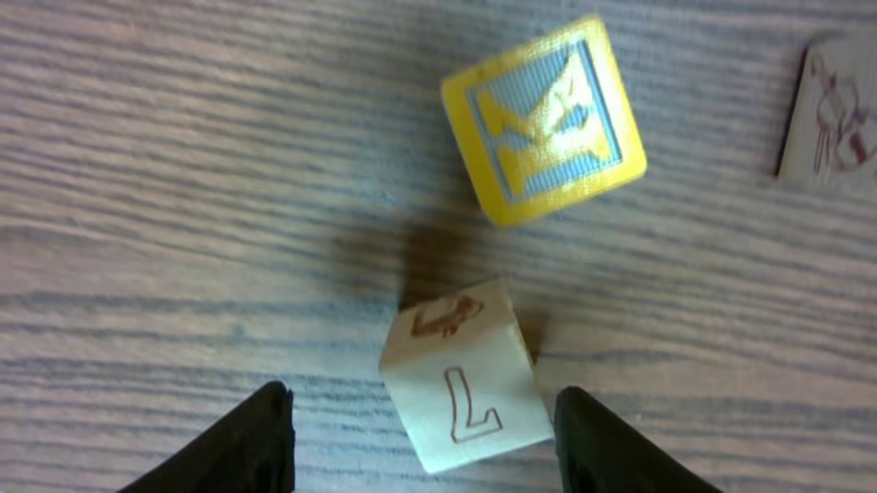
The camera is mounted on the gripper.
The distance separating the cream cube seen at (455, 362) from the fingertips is 1.2 cm.
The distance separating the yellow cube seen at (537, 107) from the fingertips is 6.4 cm.
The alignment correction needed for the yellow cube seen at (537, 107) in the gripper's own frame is 1.8 cm right and 6.1 cm up.
